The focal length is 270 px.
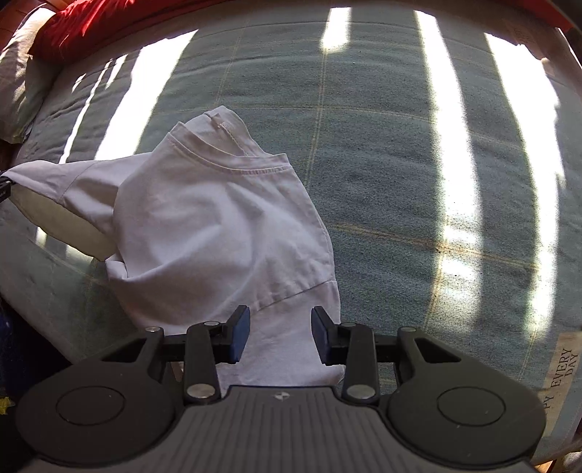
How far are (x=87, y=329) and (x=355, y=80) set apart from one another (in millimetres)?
559

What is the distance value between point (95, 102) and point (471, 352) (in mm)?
838

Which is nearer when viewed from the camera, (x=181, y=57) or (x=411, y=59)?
(x=411, y=59)

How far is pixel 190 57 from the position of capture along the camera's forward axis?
1.298 ft

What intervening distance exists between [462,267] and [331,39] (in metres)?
0.368

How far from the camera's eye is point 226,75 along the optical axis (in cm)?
35.4

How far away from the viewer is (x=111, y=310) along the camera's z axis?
0.348 meters

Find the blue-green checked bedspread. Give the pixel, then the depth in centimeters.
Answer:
[400,181], 26.4 centimeters

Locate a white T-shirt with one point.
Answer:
(218, 218)

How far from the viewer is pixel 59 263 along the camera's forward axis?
40.4cm

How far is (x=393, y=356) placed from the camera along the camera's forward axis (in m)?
0.085

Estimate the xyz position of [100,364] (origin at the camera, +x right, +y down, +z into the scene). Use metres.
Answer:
(-0.051, 0.032, 0.059)

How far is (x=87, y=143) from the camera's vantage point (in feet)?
1.440

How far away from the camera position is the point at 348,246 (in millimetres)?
270

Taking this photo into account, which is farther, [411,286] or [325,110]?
[325,110]

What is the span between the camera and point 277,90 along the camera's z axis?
1.065 feet

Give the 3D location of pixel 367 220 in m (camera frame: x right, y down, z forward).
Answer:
(0.089, -0.030, 0.268)

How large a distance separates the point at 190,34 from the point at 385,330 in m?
0.636
